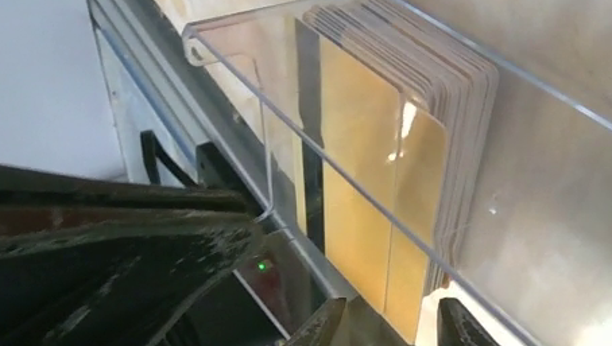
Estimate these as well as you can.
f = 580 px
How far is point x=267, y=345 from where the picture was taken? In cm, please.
Somewhere near 34.7 centimetres.
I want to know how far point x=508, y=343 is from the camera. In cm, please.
Looks like 19.0 centimetres.
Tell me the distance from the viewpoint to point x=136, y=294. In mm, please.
About 153 millimetres from the camera.
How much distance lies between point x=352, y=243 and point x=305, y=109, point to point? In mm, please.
The distance is about 45 millimetres.
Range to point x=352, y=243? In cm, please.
Around 18.9 centimetres.
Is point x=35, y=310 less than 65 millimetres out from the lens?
No.
